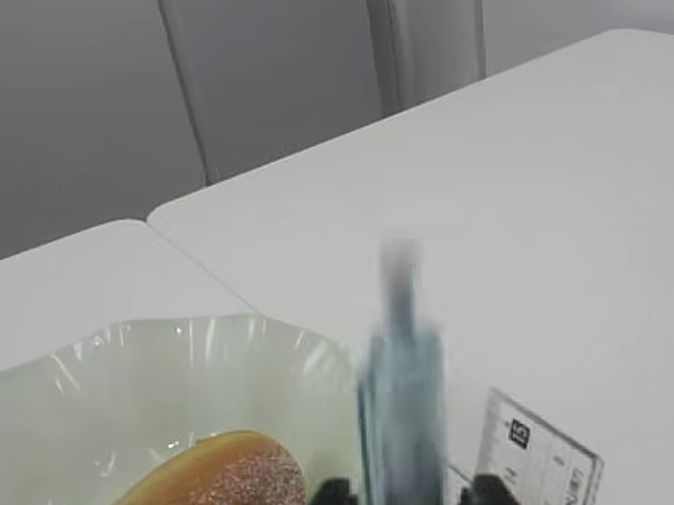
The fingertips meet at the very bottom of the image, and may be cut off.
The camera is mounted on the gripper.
Question: Estimate how far the ruler seen at (545,470) sits to the left or right of the gripper tips. Use cm.
Answer: right by 2.8

Question: How far from the camera would you say the ruler seen at (545,470) is in cm?
Answer: 15.4

